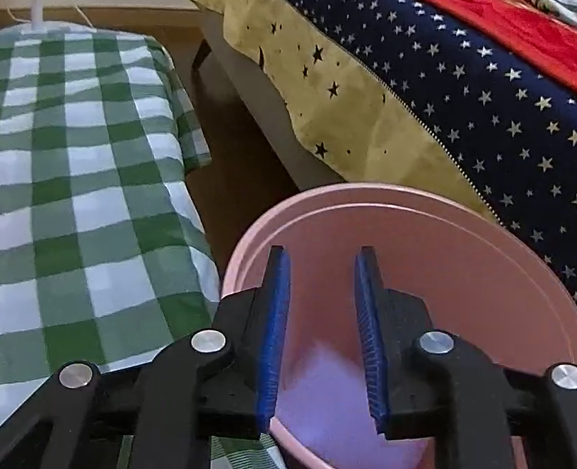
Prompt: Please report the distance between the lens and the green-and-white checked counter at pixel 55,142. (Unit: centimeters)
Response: 28.0 centimeters

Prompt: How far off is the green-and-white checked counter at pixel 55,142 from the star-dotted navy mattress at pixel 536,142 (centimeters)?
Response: 35.8 centimeters

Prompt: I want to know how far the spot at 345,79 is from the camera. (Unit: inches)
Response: 18.8 inches

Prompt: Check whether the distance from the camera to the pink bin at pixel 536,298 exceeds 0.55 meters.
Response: no

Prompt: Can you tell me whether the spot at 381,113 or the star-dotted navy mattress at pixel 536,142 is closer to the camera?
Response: the star-dotted navy mattress at pixel 536,142

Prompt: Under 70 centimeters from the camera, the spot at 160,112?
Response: yes

